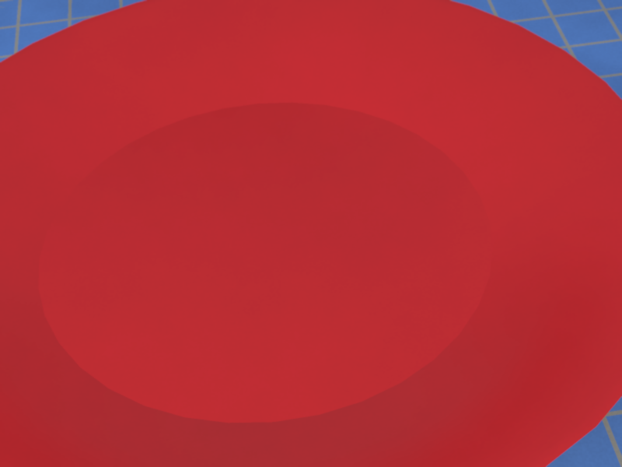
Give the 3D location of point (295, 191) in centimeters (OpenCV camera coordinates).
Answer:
(-0.5, -1.3, 34.7)

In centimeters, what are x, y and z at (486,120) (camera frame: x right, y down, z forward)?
(5.4, -3.5, 35.7)

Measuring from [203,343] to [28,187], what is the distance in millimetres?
84

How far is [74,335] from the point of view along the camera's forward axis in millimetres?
310

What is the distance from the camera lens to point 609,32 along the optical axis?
404mm

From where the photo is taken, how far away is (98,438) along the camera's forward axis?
0.277 metres

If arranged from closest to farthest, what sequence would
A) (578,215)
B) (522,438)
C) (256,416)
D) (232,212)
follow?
(522,438) < (256,416) < (578,215) < (232,212)

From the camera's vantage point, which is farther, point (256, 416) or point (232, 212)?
point (232, 212)

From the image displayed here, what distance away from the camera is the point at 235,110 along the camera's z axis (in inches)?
14.85

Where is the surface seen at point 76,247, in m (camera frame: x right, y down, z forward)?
(-0.068, 0.004, 0.335)

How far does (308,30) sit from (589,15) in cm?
10.3

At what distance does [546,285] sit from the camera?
30.5cm

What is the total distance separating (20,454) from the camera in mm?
268

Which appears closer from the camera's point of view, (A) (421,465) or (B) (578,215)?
(A) (421,465)

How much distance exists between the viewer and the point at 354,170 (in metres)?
0.352

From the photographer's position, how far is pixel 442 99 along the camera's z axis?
0.367 meters

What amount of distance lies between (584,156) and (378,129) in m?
0.067

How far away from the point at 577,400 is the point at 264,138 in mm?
143

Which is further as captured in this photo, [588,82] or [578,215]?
[588,82]

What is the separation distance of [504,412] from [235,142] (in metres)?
0.137

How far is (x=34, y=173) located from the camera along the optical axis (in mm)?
353

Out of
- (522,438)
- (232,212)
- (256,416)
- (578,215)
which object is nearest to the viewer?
(522,438)

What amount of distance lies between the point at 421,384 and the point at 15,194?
13.9cm
